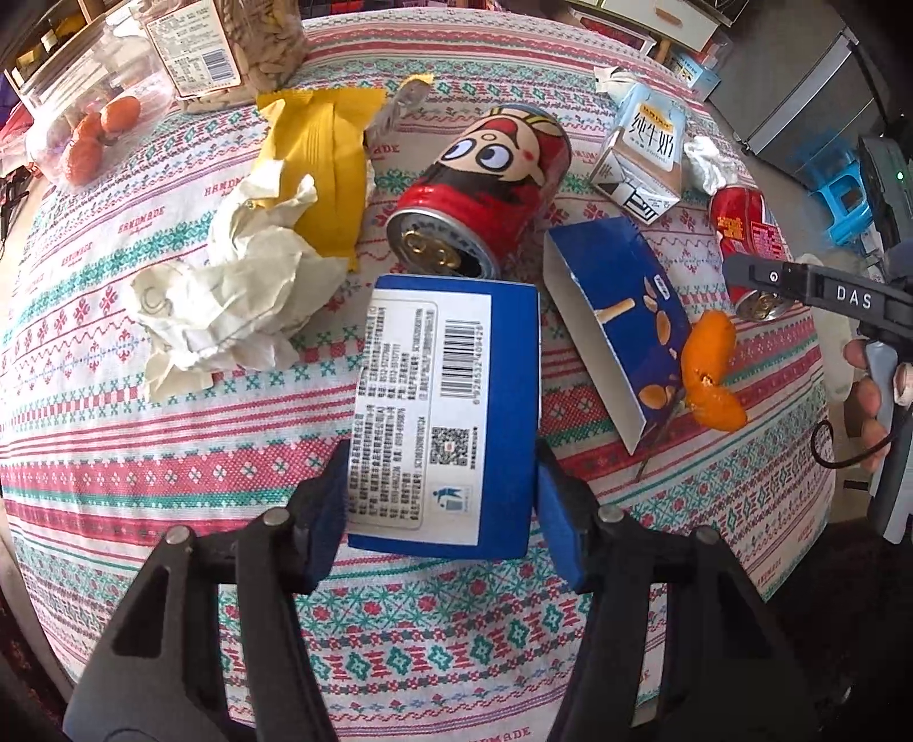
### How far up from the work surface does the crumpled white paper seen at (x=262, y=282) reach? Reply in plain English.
It's 1.9 in tall.

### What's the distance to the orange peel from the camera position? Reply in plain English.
Its depth is about 4.3 in.

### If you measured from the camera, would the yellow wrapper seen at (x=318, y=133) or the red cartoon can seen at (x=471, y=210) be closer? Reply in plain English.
Pretty sure it's the red cartoon can.

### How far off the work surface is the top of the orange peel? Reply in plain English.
It reaches 1.7 in.

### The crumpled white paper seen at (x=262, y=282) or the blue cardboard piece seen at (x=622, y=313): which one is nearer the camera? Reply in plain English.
The crumpled white paper, I think.

